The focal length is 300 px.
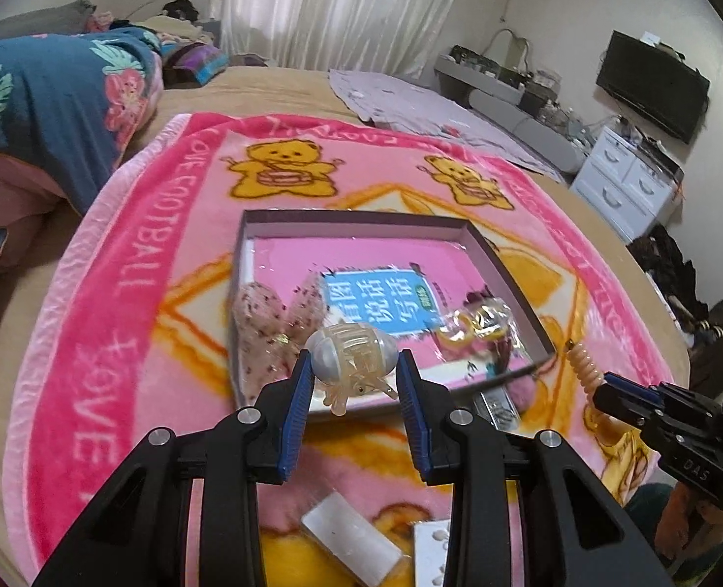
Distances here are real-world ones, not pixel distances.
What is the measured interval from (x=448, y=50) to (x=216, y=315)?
3.17 meters

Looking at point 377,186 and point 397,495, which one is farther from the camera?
point 377,186

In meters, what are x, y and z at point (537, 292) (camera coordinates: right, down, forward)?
(0.258, -0.001, 0.392)

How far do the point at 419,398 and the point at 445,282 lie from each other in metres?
0.28

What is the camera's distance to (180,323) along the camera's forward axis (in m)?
0.24

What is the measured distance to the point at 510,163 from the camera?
2.553ft

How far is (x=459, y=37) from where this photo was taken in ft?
6.64

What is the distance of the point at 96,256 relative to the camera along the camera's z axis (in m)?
0.26

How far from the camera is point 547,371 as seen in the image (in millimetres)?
300

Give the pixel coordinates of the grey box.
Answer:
(354, 216)

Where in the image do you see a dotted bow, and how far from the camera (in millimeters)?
[269,323], 231 millimeters

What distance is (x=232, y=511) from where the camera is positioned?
0.150ft

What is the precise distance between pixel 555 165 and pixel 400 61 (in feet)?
5.61

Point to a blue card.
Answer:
(383, 303)

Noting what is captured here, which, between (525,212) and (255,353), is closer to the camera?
(255,353)

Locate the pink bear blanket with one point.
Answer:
(123, 279)

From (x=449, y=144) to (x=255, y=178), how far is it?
51.5cm

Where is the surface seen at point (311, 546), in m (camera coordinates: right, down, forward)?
(-0.031, 0.168, 0.146)

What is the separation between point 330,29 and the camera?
1.76m

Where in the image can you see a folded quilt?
[34, 116]

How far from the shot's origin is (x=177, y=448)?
64 mm
